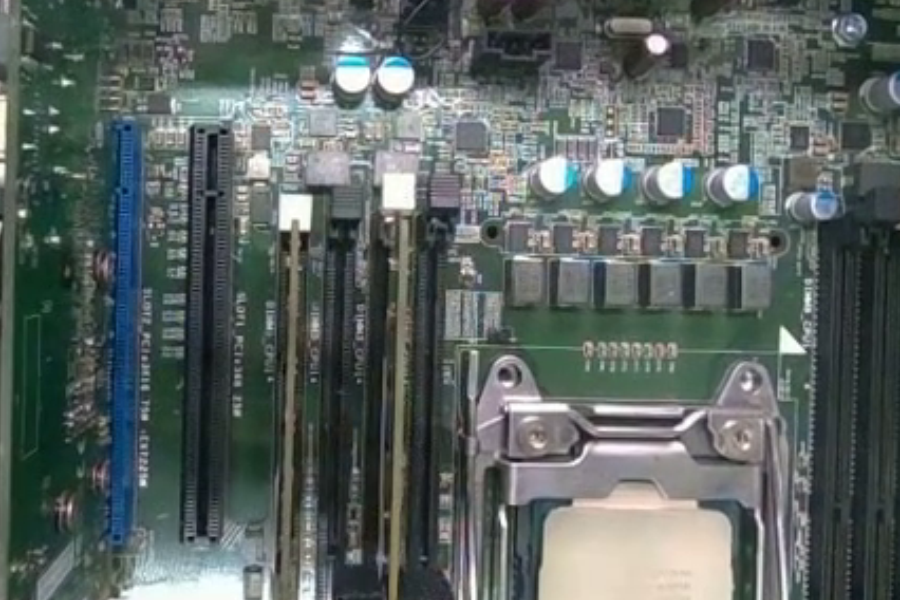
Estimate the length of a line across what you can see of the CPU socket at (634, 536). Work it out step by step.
True span ≈ 7.5 cm
Edge pixels: (464, 532), (789, 541)
Span in pixels = sqrt((789 - 464)^2 + (541 - 532)^2) = 325 px
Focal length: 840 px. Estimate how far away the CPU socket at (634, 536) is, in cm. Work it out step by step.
Distance from the camera = focal length * true span / span in pixels = 840 * 7.5 / 325 = 19.4 cm
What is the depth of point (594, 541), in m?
0.18
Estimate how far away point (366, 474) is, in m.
0.19
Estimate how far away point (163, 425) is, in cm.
18.7
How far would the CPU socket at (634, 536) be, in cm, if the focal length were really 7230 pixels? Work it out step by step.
Distance from the camera = focal length * true span / span in pixels = 7230 * 7.5 / 325 = 166.8 cm
